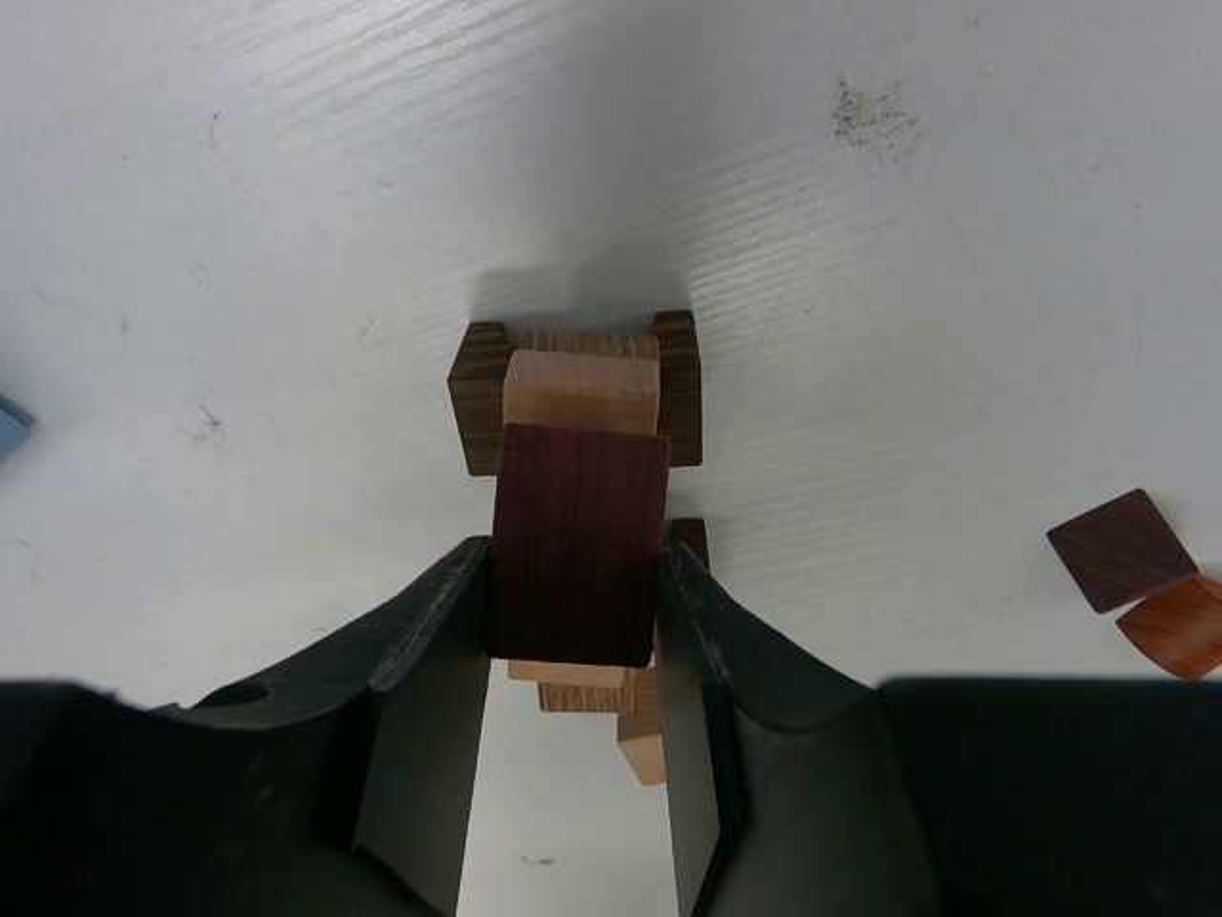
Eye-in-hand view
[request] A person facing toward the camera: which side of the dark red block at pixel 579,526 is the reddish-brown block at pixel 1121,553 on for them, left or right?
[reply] left
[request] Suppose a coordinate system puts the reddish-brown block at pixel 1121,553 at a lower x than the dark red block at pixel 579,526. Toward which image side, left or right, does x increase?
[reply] left
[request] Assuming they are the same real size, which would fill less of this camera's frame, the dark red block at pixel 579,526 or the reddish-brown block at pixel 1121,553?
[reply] the reddish-brown block
